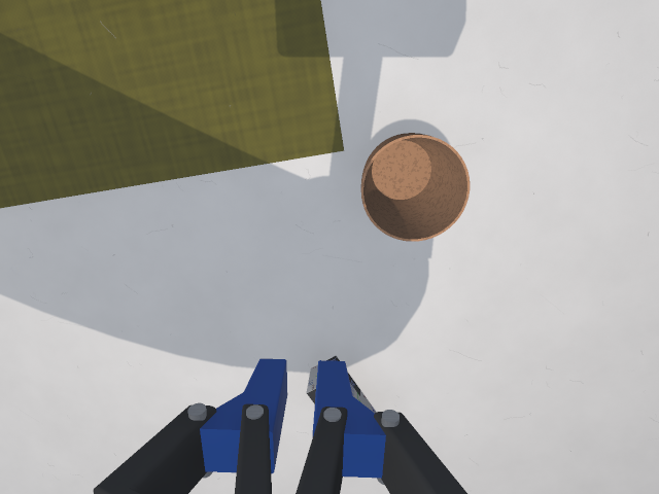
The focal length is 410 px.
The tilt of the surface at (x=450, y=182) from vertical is 4 deg.
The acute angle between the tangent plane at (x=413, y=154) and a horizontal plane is 0 deg.
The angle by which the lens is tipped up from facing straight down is 19 deg.
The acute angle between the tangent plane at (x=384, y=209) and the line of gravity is 7 deg.
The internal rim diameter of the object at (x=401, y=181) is 0.060 m.
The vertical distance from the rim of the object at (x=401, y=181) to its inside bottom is 0.080 m.
